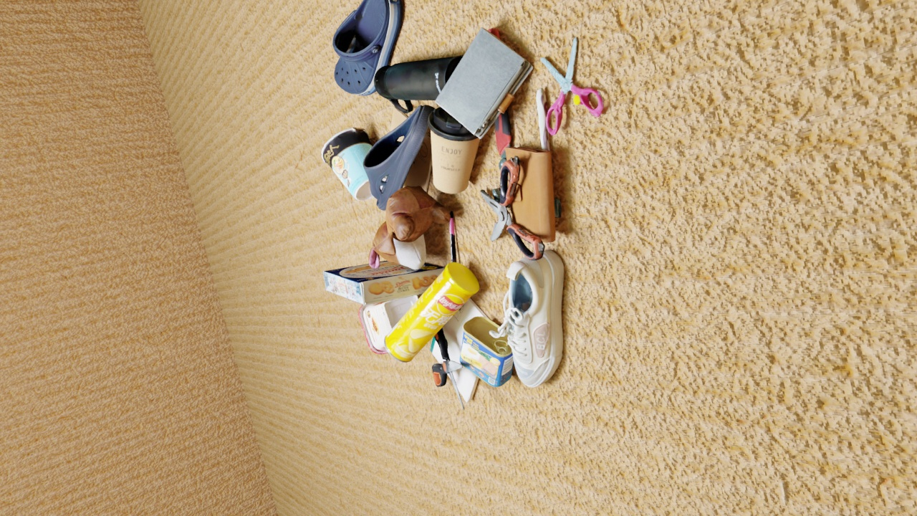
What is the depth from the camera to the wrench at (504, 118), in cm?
101.1
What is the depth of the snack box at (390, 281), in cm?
127.7
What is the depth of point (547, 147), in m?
0.93
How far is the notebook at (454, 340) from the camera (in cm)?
126.9
